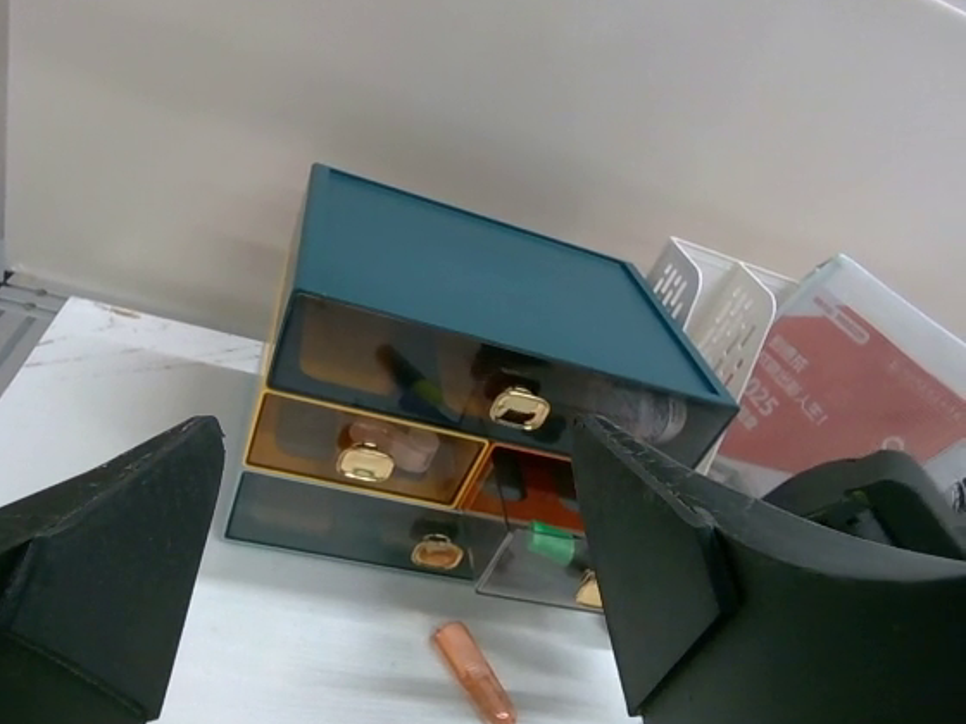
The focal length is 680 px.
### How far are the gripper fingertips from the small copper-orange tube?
40.7 centimeters

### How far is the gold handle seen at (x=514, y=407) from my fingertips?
31.8 centimeters

